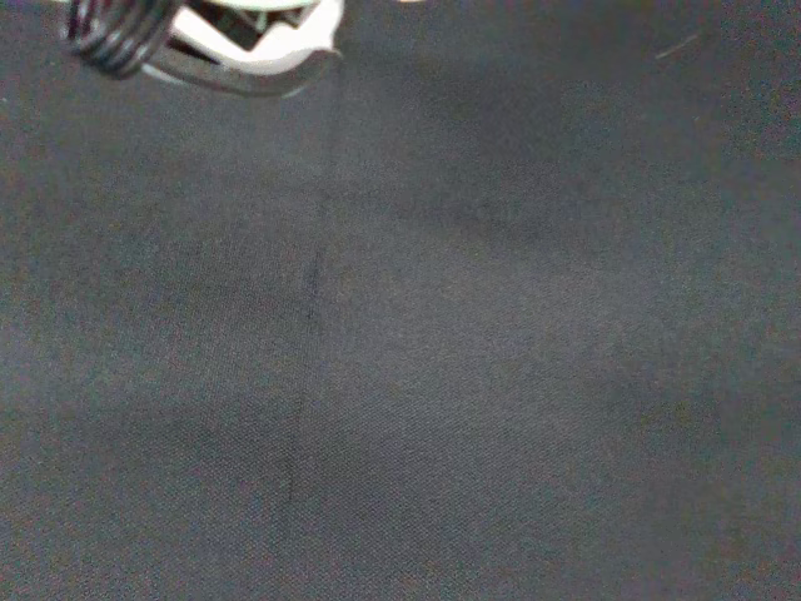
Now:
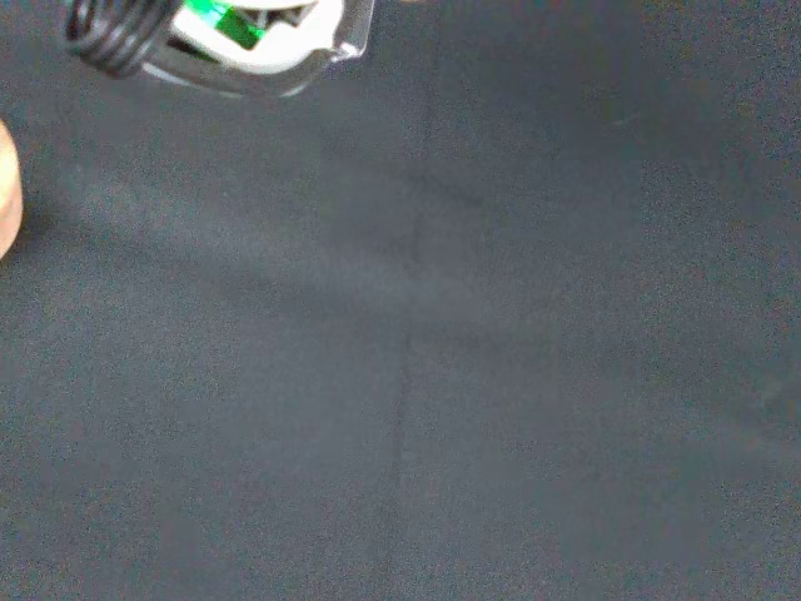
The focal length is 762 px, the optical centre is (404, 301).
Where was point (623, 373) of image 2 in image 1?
[715, 491]
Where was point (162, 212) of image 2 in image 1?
out of view
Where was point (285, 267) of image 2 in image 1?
[51, 394]
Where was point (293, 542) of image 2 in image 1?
out of view
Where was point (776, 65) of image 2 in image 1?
out of view
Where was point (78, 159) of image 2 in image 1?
out of view
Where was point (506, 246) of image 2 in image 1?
[474, 292]
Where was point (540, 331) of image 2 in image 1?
[547, 435]
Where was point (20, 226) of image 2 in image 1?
out of view
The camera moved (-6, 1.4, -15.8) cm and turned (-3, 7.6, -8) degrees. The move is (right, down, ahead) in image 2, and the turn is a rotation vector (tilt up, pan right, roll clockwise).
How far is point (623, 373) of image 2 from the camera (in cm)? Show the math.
Same point in image 1: (715, 491)
Lens distortion: small
Without the rotation = (715, 491) rotated by (3, -7.6, 8) degrees = (575, 475)
Parallax in y = 475 − 373 = 102 px
Pixels from centre = 475 − 301 = 174 px
Depth = (focal length × move down − pixels from centre × move ahead) / parallax = (762 × 1.4 − 174 × (-15.8)) / 102 = (1066.8 − (-2749.2)) / 102 = 3816 / 102 = 37.4 cm
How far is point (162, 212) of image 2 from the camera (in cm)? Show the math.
Same point in image 1: out of view, so can't triangulate
Estimated depth ≈ 32.2 cm
